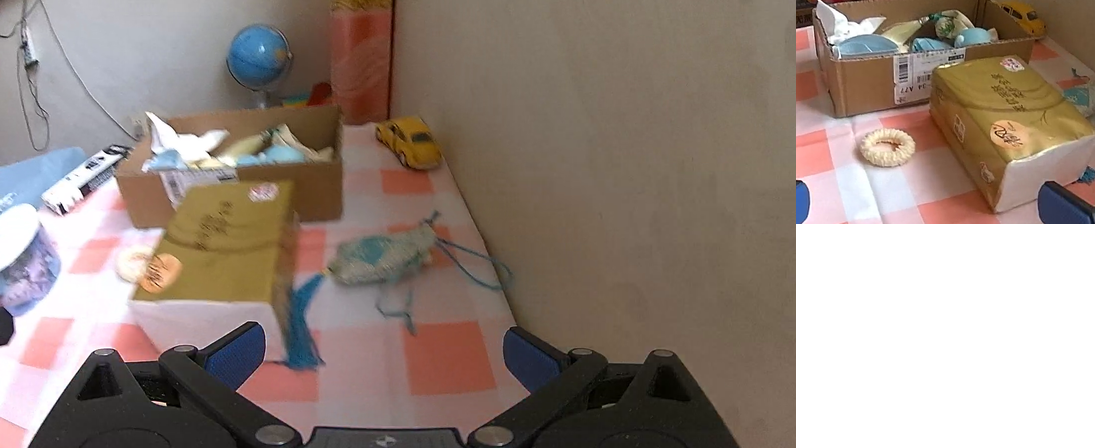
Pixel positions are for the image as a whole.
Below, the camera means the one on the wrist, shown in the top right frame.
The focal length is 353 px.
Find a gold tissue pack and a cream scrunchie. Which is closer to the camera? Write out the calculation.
Gold tissue pack: pixel (1004, 114), depth ~ 27.0 cm
Cream scrunchie: pixel (888, 146), depth ~ 32.0 cm
Compare the depths: 27.0 < 32.0
Answer: gold tissue pack
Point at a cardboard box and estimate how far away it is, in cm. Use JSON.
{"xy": [881, 81], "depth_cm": 33.8}
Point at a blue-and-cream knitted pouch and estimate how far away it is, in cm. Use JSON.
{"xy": [1088, 98], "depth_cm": 35.6}
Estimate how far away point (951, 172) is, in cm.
30.0
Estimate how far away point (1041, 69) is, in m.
0.446
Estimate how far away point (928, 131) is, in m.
0.342
